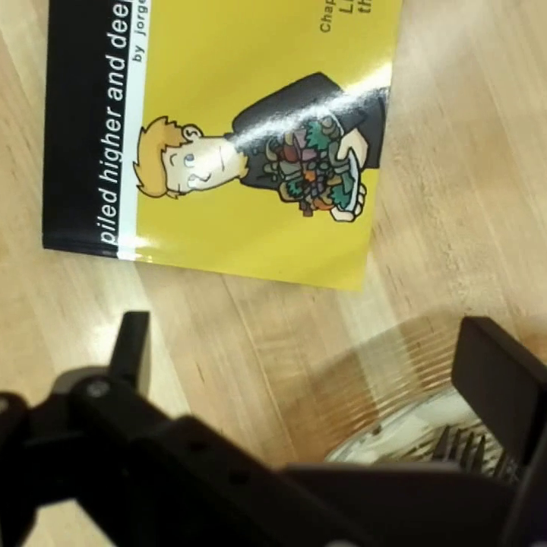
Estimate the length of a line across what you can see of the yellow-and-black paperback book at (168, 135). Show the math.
Real size ≈ 19.1 cm
Opposite edges: (44, 131), (381, 144)
Size in pixels = √((381 - 44)² + (144 - 131)²) = 337 px
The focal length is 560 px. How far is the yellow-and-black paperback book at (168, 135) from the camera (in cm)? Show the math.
Distance from the camera = focal length · real size / size in pixels = 560 · 19.1 / 337 = 31.7 cm
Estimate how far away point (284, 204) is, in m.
0.298
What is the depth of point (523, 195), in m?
0.276
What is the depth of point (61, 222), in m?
0.337
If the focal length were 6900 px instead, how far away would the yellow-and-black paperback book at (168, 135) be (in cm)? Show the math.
Distance from the camera = focal length · real size / size in pixels = 6900 · 19.1 / 337 = 391.1 cm
